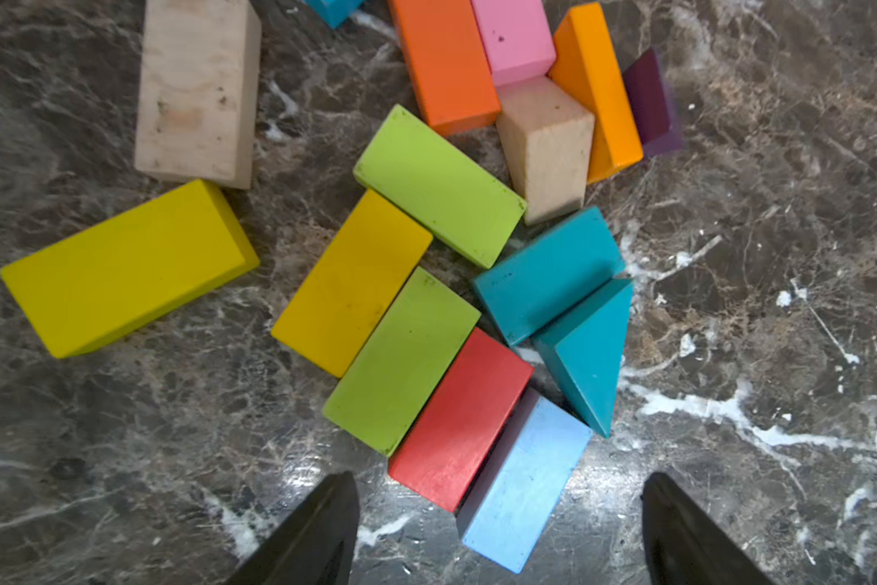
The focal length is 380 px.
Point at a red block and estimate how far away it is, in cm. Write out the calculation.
Location: (463, 421)
Edges: (430, 399), (495, 441)
Size in pixels = √((495 - 430)² + (441 - 399)²) = 77 px
Actual size ≈ 3.0 cm
Distance = focal length × actual size / size in pixels = 380 × 3.0 / 77 = 14.8 cm
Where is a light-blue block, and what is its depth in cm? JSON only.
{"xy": [524, 485], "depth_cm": 15.1}
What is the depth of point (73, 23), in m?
0.13
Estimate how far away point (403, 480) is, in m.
0.14
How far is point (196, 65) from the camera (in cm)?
12.4
